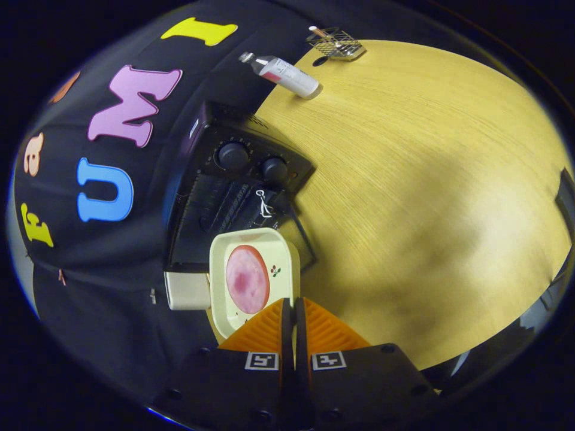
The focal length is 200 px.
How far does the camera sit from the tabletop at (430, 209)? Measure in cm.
17.7cm
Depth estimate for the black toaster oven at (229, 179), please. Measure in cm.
25.6cm
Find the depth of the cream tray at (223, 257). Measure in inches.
8.9in
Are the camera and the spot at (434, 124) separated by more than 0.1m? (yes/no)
Yes
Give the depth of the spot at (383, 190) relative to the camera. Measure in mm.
226mm
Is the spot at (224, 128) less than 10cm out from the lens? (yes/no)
No
